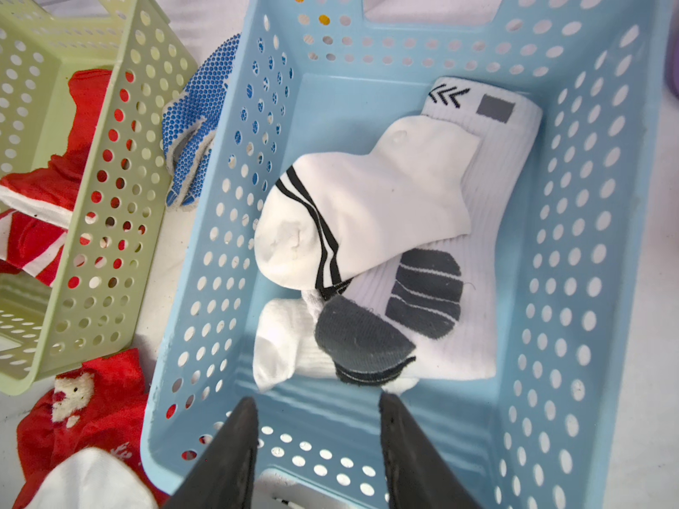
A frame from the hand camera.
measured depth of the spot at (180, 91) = 250 millimetres
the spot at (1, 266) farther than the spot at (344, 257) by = 81 millimetres
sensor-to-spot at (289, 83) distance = 227 millimetres
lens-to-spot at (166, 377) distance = 159 millimetres
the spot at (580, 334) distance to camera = 147 millimetres
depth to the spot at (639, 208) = 133 millimetres
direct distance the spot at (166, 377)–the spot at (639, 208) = 244 millimetres
